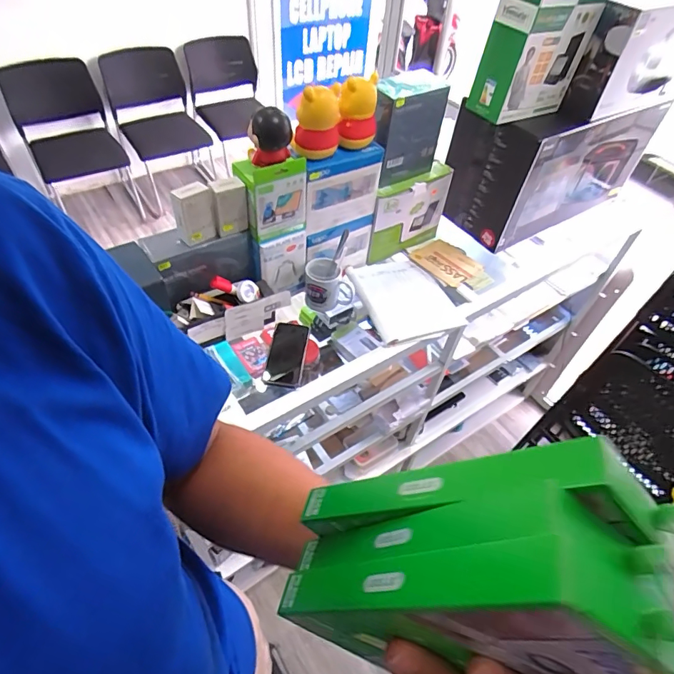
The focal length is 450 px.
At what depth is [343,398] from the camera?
1395mm

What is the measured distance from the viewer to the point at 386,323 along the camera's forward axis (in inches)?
40.75

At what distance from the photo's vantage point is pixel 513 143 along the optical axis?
3.425ft

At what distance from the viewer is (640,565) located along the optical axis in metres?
0.17

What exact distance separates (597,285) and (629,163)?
1.621 feet

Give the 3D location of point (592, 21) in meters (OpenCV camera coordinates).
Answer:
(0.531, -0.658, 0.944)

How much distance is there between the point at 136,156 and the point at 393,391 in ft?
6.57

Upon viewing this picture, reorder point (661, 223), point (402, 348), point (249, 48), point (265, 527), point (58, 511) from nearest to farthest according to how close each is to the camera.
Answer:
1. point (58, 511)
2. point (265, 527)
3. point (402, 348)
4. point (661, 223)
5. point (249, 48)

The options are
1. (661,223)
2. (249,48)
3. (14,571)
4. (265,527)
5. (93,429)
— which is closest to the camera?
(14,571)

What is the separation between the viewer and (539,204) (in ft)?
5.01

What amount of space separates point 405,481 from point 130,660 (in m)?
0.14

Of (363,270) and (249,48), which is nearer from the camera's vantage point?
(363,270)

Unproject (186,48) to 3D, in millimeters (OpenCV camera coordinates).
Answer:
(-755, -1451, 2279)

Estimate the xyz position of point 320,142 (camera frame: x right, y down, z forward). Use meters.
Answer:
(-0.031, -0.359, 0.836)

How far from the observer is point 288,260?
969 mm

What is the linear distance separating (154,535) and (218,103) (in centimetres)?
276.6

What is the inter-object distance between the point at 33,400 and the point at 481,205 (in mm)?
1193

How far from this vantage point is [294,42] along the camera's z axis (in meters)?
2.49

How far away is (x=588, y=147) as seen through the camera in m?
1.13

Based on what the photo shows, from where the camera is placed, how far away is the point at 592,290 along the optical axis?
173.6 cm

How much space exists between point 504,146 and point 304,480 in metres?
0.99

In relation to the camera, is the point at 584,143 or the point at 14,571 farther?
the point at 584,143
